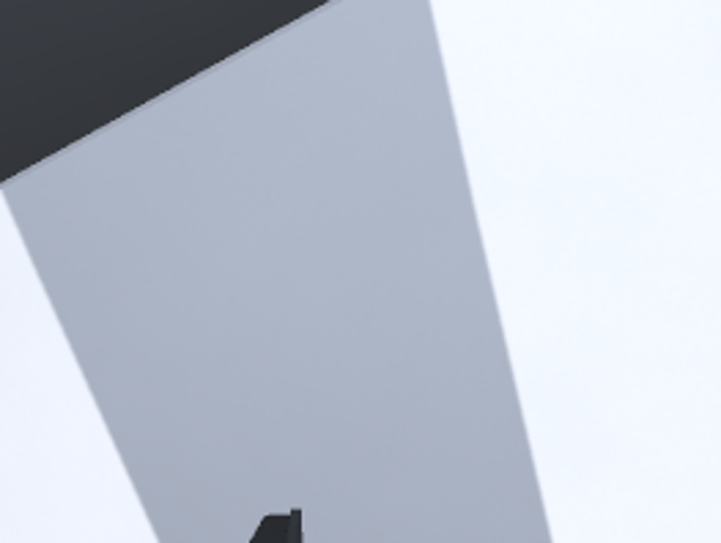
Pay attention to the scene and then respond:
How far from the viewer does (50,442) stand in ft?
0.510

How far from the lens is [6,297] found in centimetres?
14.6

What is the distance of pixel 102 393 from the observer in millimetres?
150

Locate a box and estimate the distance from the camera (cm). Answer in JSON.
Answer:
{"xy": [538, 267], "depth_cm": 13.1}

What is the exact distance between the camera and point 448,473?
146mm

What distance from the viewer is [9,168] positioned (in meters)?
0.173

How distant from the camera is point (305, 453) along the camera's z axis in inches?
5.85

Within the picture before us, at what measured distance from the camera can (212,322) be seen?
142mm
